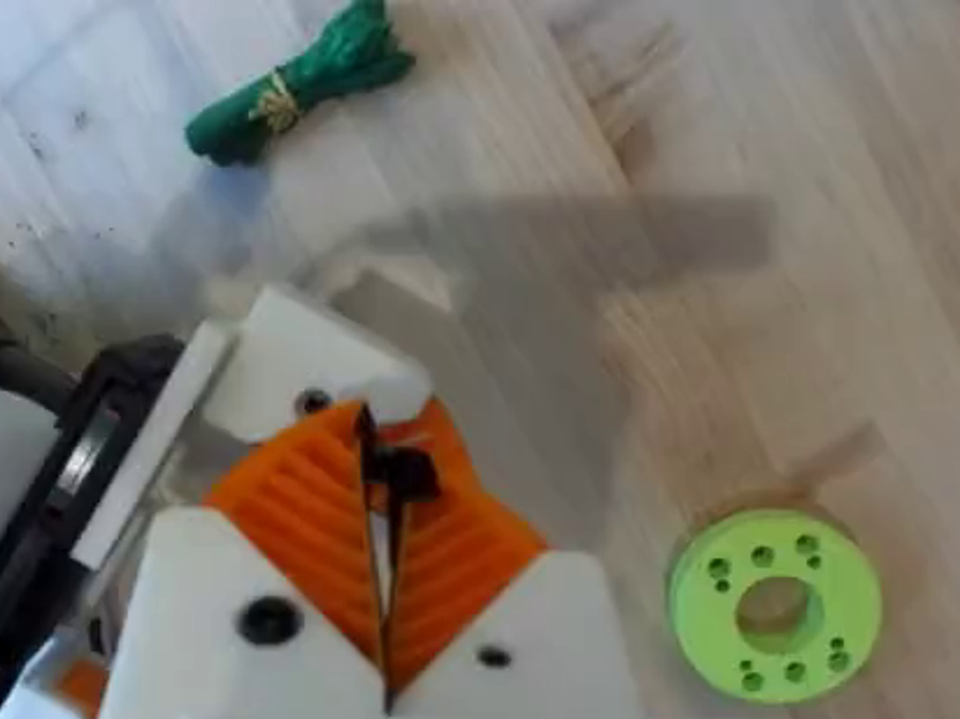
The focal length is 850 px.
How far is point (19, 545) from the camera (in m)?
0.22
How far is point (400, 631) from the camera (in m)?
0.15
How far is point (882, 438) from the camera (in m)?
0.38
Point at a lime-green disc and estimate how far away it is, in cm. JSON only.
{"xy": [775, 664], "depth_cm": 38.2}
